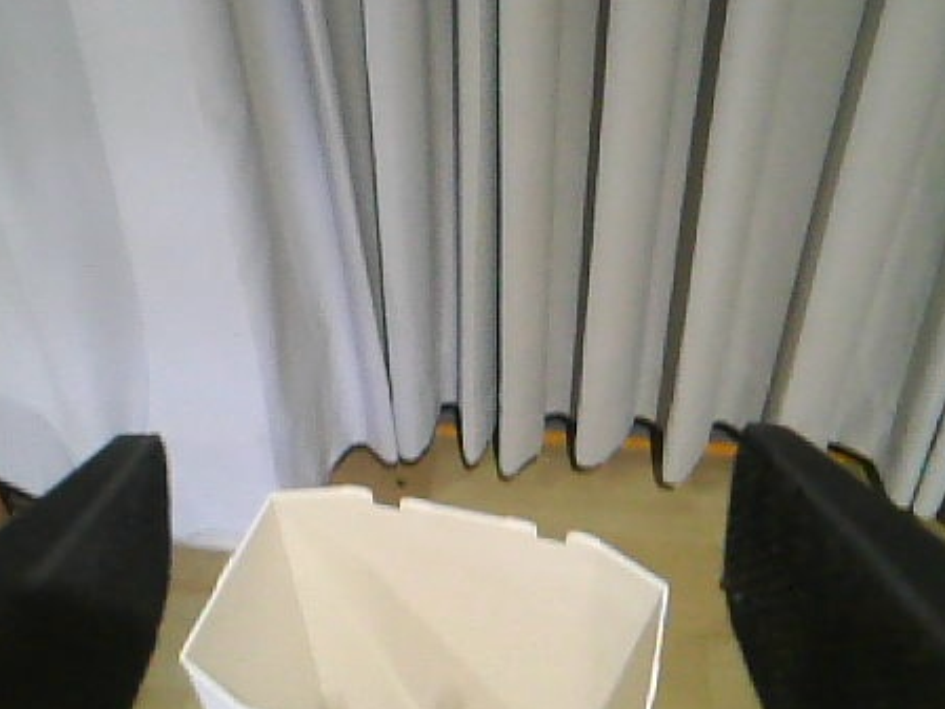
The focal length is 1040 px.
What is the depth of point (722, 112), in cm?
104.4
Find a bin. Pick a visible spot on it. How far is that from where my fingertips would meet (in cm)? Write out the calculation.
Where the fingertips would meet: pixel (455, 508), depth ≈ 12.0 cm
Bin: pixel (434, 638), depth ≈ 88.4 cm
Forward = object depth - fingertip depth = 88.4 - 12.0 = 76.4 cm
Right of the fingertips ≈ -1.7 cm
Down from the fingertips ≈ 30.0 cm
Distance = √(forward² + right² + down²) = √(76.4² + (-1.7)² + 30.0²) = 82.1 cm
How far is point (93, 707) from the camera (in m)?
0.097
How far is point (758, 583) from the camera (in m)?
0.113
